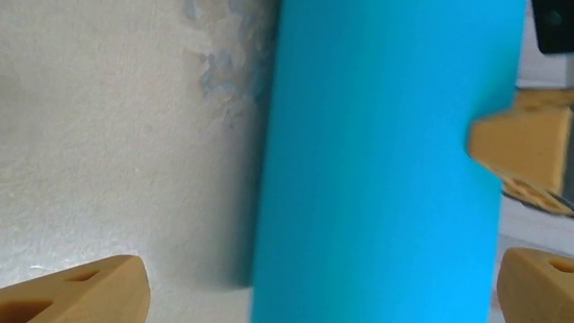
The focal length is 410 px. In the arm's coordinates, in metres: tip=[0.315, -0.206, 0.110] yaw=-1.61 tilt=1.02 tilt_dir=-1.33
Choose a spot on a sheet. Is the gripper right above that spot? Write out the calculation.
Sheet: pixel (382, 133)
Spot straight below the gripper: (96, 184)
Offset right in the image ≈ 0.079 m
Offset up in the image ≈ 0.013 m
Image right, in the arm's axes = (cos(yaw), sin(yaw)) = (cos(-1.61), sin(-1.61)) = (-0.039, -0.999)
Image up, in the arm's axes = (-sin(yaw), cos(yaw)) = (0.999, -0.039)
Move = offset right × image right + offset up × image up = 0.079 × (-0.039, -0.999) + 0.013 × (0.999, -0.039) = (0.010, -0.079) m
New position = tip + move = (0.315, -0.206) + (0.010, -0.079) = (0.325, -0.285) m
Distance to move = √(0.010² + (-0.079)²) = 0.080 m
Lined up (within 0.02 m)? 0.080 ≥ 0.02, so no
